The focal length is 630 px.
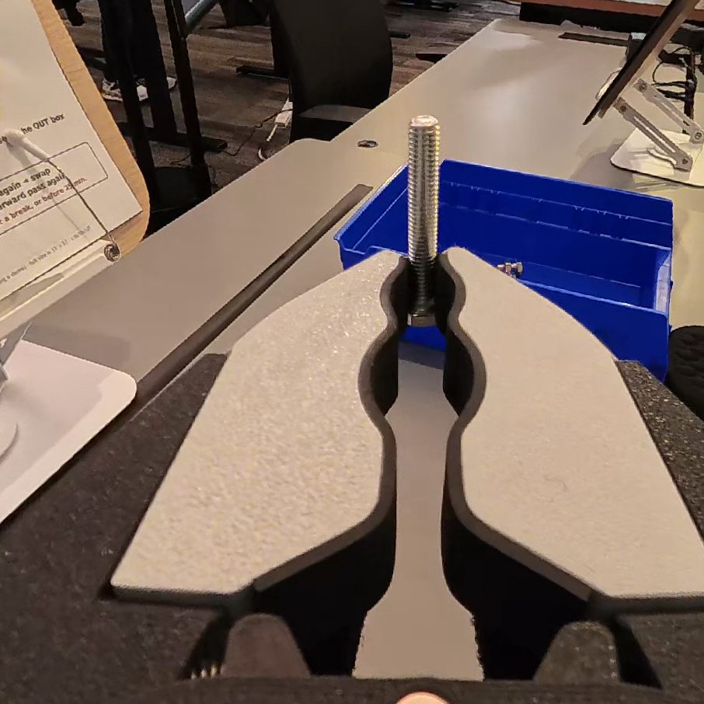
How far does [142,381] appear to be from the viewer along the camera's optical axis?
561 millimetres

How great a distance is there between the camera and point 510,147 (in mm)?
1039

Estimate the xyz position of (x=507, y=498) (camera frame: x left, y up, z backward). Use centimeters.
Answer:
(-1.9, -1.7, -7.4)

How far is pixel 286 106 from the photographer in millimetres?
2938

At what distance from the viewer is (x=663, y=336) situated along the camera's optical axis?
0.458 metres

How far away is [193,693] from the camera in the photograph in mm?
57

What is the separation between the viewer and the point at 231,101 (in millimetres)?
3220

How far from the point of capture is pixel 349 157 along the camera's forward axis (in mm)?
930

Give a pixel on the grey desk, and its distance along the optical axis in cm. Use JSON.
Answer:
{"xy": [200, 270], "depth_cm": 69.5}

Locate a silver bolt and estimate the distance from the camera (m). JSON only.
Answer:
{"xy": [423, 189], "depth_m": 0.118}

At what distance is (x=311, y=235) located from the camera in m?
0.750
